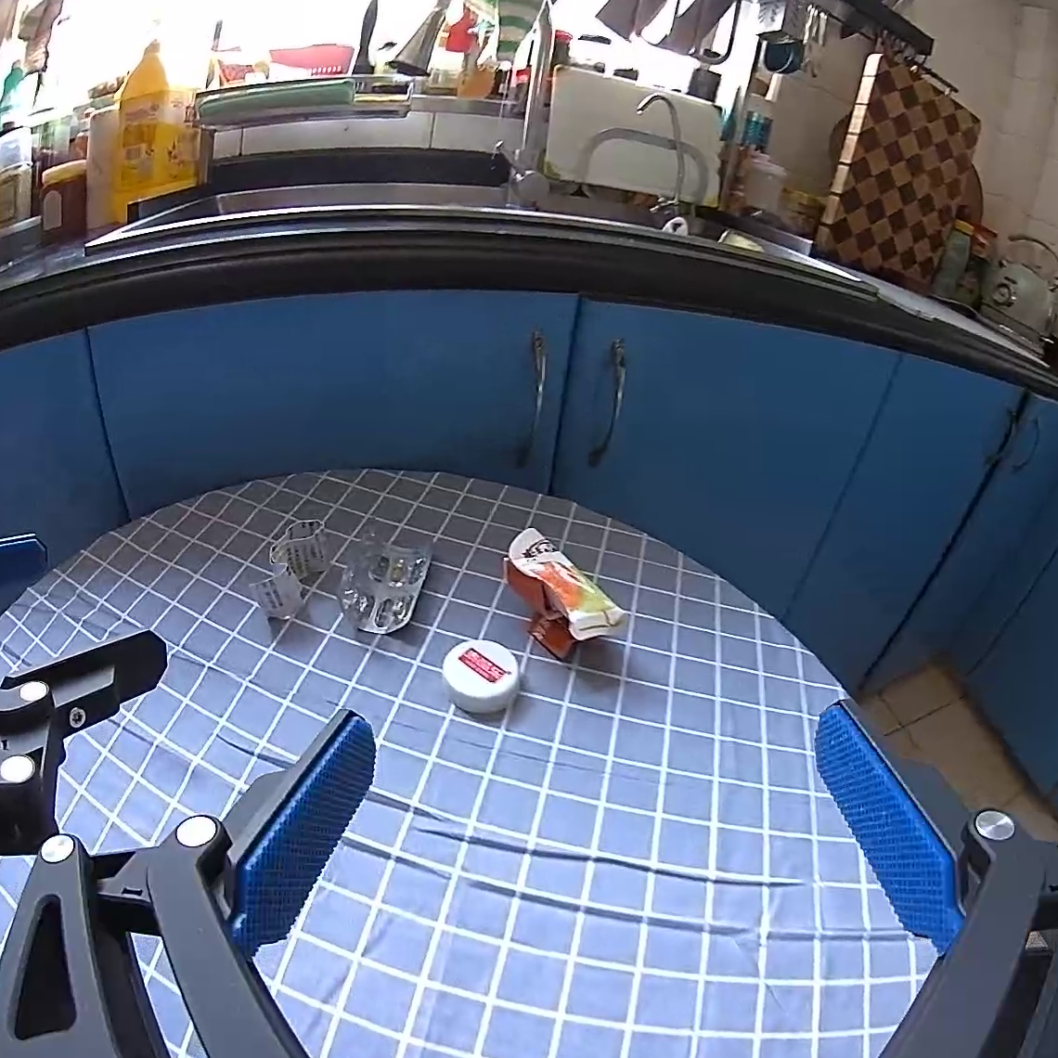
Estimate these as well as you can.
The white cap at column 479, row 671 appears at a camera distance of 27.5 cm.
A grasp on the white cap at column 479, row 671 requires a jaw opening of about 3.8 cm.
